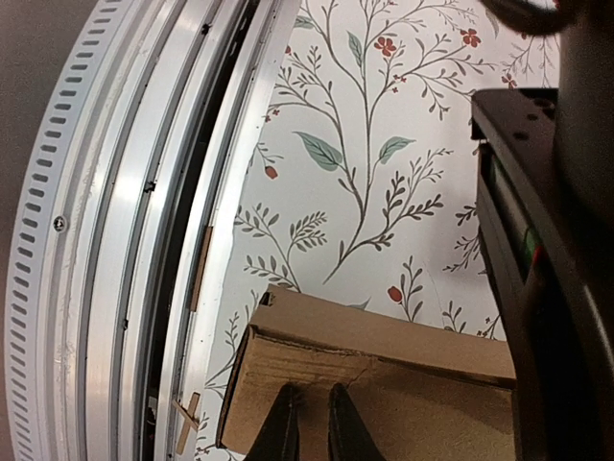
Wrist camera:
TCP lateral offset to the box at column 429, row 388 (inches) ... right: 1.5
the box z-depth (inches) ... 3.7
